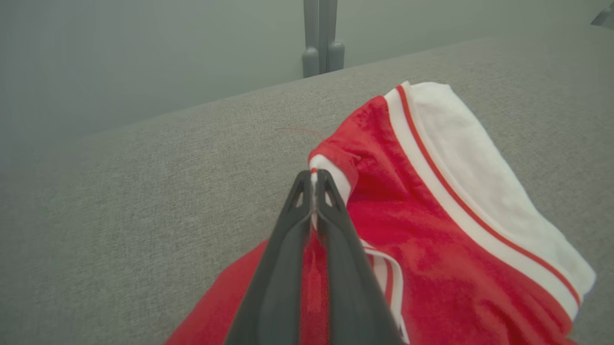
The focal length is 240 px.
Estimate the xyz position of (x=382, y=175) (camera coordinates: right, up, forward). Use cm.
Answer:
(4.2, -0.6, 12.9)

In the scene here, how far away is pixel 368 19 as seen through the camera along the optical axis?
0.531 m

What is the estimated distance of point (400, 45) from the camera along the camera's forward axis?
0.617m

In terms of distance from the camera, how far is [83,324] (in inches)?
5.03

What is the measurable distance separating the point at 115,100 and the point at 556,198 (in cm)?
66.6

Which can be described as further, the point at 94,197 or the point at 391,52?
the point at 391,52

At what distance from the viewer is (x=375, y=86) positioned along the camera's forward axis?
0.833ft

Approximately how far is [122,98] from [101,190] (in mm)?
388

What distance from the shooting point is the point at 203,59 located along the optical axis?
47.0 centimetres

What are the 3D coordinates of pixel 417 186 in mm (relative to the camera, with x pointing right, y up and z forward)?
(66, -13, 137)

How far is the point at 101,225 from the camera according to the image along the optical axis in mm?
165

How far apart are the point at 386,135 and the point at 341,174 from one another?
1.64 inches

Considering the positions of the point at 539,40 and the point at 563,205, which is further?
the point at 539,40

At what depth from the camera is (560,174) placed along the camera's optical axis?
0.173 m

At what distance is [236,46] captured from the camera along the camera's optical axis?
0.473 metres

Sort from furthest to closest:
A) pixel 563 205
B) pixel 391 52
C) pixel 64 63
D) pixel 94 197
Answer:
1. pixel 391 52
2. pixel 64 63
3. pixel 94 197
4. pixel 563 205

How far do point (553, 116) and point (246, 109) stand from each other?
11.75 inches

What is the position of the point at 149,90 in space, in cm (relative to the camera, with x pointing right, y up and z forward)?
(-32.4, 15.3, 47.8)

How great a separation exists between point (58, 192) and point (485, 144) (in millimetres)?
320

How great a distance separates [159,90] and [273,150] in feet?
1.391

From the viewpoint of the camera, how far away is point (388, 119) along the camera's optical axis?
0.130 metres

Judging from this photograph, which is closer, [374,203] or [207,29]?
[374,203]

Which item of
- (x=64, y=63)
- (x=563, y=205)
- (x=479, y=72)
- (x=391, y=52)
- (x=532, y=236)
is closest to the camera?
(x=532, y=236)
